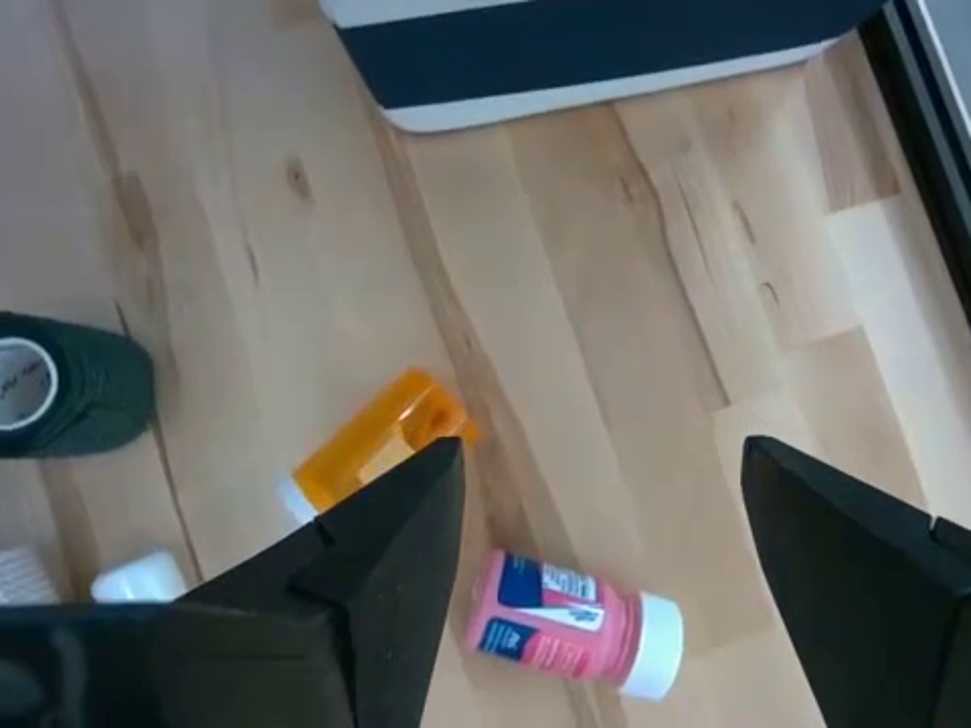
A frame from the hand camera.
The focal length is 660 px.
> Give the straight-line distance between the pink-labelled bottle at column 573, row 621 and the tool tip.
The gap is 0.151 meters.
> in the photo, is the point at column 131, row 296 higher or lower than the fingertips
The point at column 131, row 296 is higher in the photo.
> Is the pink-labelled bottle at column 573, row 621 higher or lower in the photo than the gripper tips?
In the photo, the pink-labelled bottle at column 573, row 621 appears lower than the gripper tips.
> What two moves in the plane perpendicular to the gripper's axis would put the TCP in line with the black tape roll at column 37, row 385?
It's 0.192 meters left and 0.030 meters down.
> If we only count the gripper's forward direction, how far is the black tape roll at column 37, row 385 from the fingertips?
The black tape roll at column 37, row 385: 0.112 meters.
